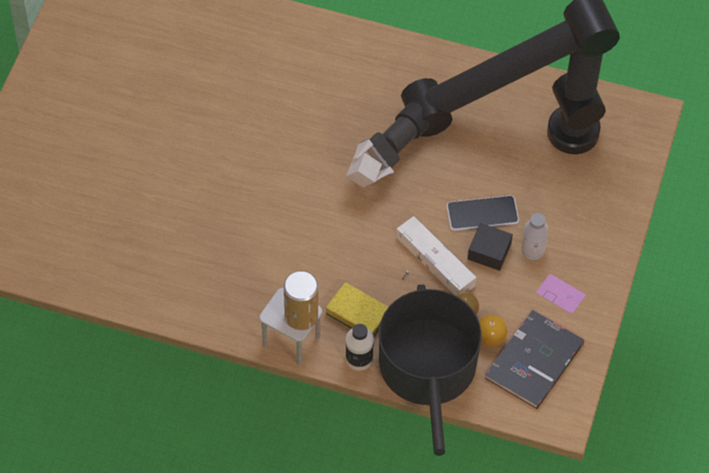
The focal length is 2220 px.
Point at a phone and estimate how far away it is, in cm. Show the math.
Location: (482, 213)
Opposite edges: (448, 216), (516, 209)
Apparent size = √((516 - 448)² + (216 - 209)²) = 68 px
True size ≈ 14.2 cm
Depth = focal length · true size / apparent size = 2220 · 14.2 / 68 = 463.6 cm
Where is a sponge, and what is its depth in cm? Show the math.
Location: (356, 308)
Opposite edges: (334, 297), (379, 323)
Apparent size = √((379 - 334)² + (323 - 297)²) = 52 px
True size ≈ 10.7 cm
Depth = focal length · true size / apparent size = 2220 · 10.7 / 52 = 456.8 cm
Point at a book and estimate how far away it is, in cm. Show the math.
Location: (534, 359)
Opposite edges: (510, 341), (559, 376)
Apparent size = √((559 - 510)² + (376 - 341)²) = 60 px
True size ≈ 12.1 cm
Depth = focal length · true size / apparent size = 2220 · 12.1 / 60 = 447.7 cm
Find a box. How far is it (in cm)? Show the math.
Location: (436, 256)
Opposite edges: (403, 224), (469, 290)
Apparent size = √((469 - 403)² + (290 - 224)²) = 93 px
True size ≈ 19.6 cm
Depth = focal length · true size / apparent size = 2220 · 19.6 / 93 = 467.9 cm
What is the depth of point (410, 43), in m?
4.814
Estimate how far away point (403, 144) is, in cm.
458.7
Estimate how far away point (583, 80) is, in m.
4.475
